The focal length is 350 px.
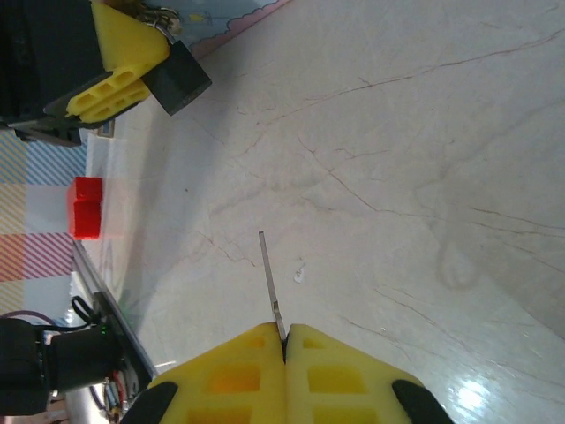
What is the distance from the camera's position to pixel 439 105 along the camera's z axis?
0.12m

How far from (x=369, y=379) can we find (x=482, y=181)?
7.6 centimetres

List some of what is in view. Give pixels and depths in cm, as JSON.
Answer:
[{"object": "padlock", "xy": [177, 82], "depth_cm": 19.4}, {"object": "table", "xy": [397, 177], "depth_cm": 13.1}]

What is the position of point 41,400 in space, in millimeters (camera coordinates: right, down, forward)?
(-230, 182, 334)

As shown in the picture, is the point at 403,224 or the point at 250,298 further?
the point at 250,298

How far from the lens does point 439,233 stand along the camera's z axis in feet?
0.39

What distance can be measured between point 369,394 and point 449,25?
0.388 ft

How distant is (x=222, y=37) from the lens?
220mm

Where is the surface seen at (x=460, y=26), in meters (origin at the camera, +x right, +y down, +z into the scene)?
(0.060, -0.062, 0.114)

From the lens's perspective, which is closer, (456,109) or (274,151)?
(456,109)

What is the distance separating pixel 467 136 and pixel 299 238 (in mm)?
88

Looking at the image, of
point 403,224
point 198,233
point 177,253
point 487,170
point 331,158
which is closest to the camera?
point 487,170

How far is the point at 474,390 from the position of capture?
110 mm

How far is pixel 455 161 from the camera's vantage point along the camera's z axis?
0.376 ft

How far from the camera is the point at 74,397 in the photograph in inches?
24.09

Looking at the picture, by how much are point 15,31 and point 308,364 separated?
0.20m

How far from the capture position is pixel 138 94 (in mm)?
210

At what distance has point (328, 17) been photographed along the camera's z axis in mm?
158
